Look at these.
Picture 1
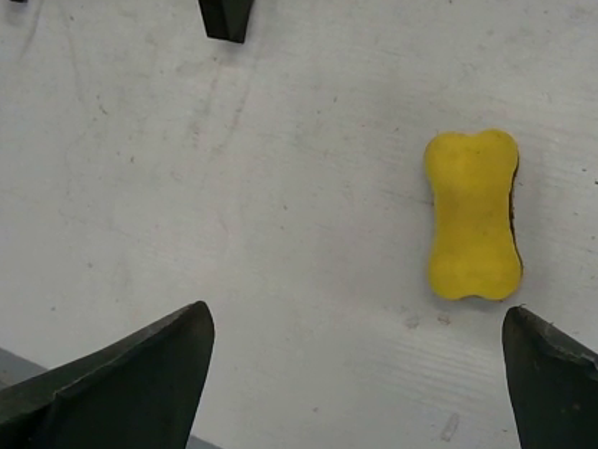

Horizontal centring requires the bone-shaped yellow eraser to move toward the left.
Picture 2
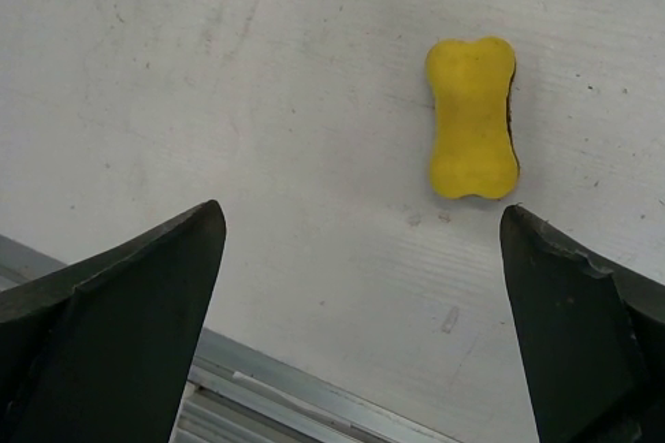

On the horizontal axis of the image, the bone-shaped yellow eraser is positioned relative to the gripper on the right.
